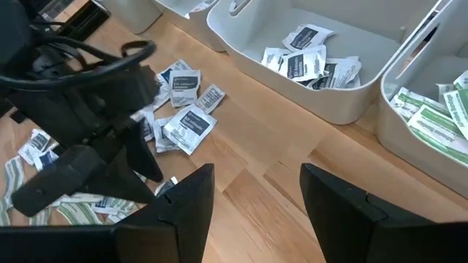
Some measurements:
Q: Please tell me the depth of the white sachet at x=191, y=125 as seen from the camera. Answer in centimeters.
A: 30.7 centimeters
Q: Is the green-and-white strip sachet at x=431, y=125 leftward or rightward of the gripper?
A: right
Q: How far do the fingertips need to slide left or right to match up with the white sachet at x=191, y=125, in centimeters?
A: left: 7.1 centimeters
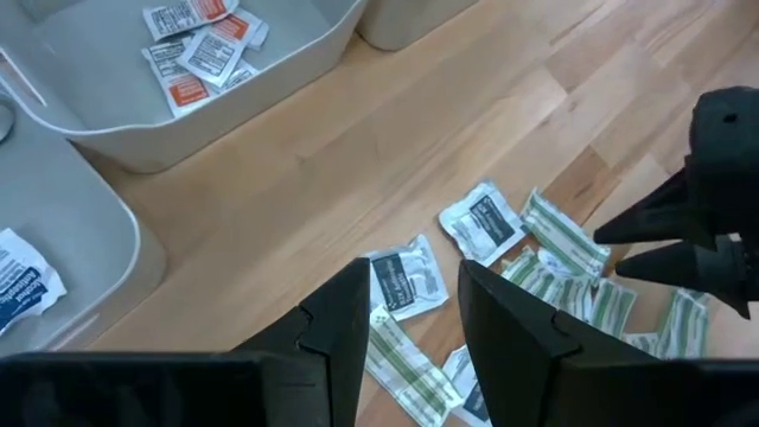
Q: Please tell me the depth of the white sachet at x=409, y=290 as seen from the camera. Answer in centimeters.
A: 26.3 centimeters
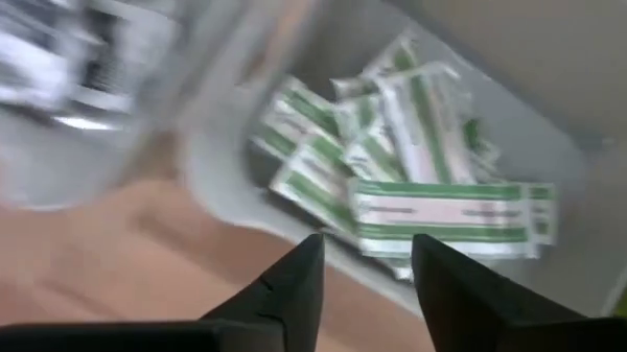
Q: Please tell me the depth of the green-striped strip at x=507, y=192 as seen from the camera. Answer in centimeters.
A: 16.1 centimeters
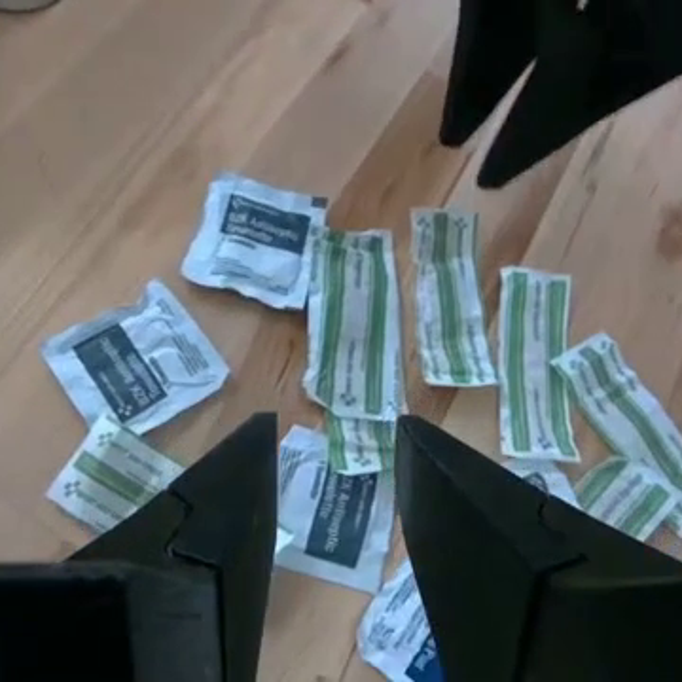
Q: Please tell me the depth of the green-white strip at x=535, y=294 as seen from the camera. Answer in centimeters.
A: 27.8 centimeters
